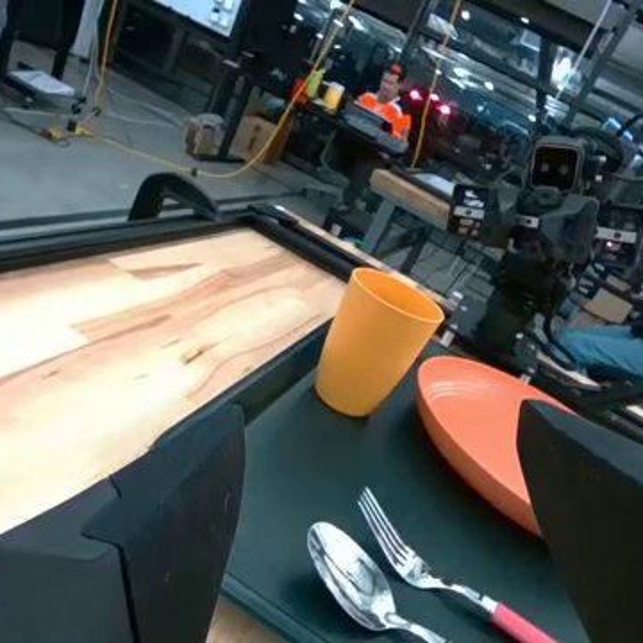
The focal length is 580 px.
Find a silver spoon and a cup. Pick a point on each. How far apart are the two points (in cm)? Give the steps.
Silver spoon: at (350, 574), depth ≈ 28.5 cm
Cup: at (386, 320), depth ≈ 42.0 cm
Gap across the image ≈ 13.1 cm
Depth gap = 42.0 − 28.5 = 13.5 cm
Total distance = √(gap across the image² + depth gap²) = √(13.1² + 13.5²) = 18.8 cm
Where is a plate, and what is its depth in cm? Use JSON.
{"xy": [470, 395], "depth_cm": 57.1}
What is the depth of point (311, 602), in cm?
28.3
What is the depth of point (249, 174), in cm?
447.7
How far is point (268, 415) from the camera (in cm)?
41.3
